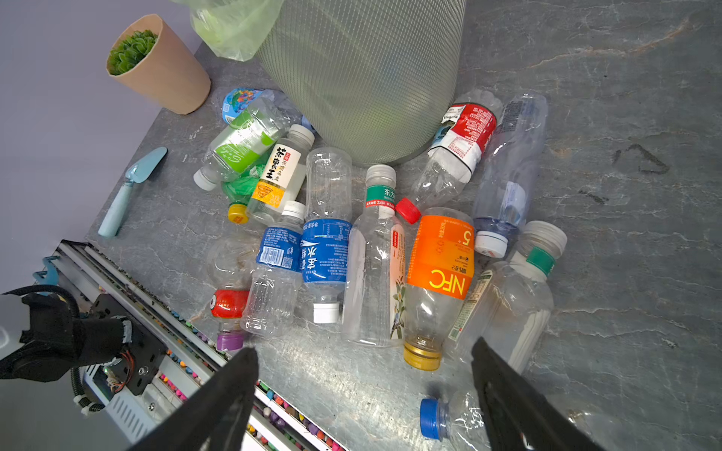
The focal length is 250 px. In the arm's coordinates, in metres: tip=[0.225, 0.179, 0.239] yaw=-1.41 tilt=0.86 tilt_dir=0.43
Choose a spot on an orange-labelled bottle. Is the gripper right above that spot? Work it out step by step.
Orange-labelled bottle: pixel (441, 254)
Spot straight below the gripper: (416, 331)
Gap right in the image ~ 0.034 m
Gap up in the image ~ 0.072 m
Image right, in the arm's axes = (cos(yaw), sin(yaw)) = (cos(-1.41), sin(-1.41)) = (0.160, -0.987)
Image up, in the arm's axes = (-sin(yaw), cos(yaw)) = (0.987, 0.160)
Move = gap right * image right + gap up * image up = 0.034 * (0.160, -0.987) + 0.072 * (0.987, 0.160) = (0.077, -0.022) m
New position = tip + move = (0.225, 0.179) + (0.077, -0.022) = (0.302, 0.157) m
Length of the move = sqrt(0.077**2 + (-0.022)**2) = 0.080 m
Lined up (within 0.02 m)? 0.080 >= 0.02, so no
